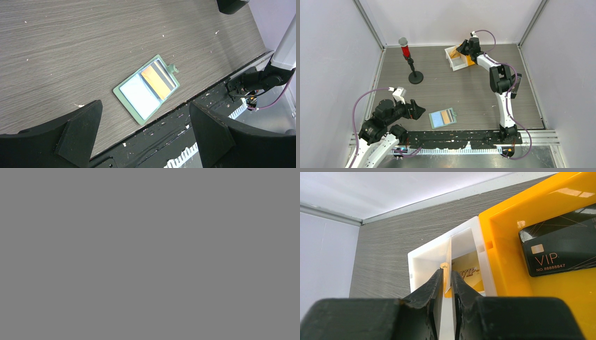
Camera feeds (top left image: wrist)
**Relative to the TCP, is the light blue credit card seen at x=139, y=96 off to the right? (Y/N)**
N.

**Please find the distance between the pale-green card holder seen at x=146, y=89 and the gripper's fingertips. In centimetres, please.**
About 21.1 cm.

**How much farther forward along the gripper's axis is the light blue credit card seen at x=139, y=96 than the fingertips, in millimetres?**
About 122 mm.

